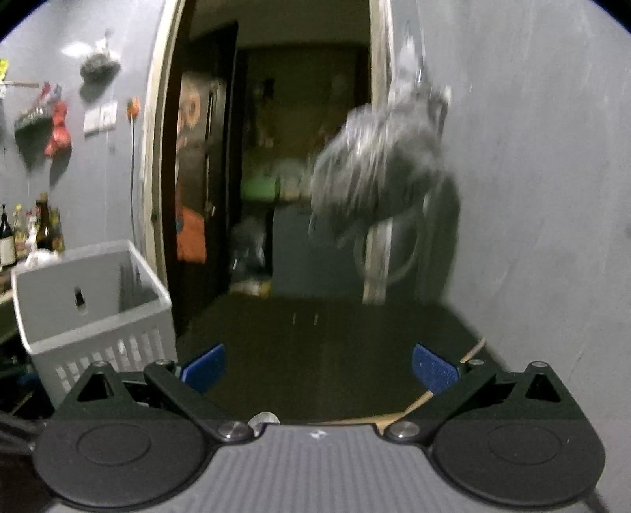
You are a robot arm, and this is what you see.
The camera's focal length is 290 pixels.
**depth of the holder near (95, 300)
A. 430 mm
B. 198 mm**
B

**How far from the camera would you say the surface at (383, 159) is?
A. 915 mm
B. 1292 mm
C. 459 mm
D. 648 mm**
C

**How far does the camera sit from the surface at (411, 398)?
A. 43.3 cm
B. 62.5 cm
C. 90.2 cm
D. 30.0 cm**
D

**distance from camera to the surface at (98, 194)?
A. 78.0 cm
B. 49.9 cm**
A

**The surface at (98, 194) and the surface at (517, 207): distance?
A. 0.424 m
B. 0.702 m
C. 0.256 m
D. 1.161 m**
D

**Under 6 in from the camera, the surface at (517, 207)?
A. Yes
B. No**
B

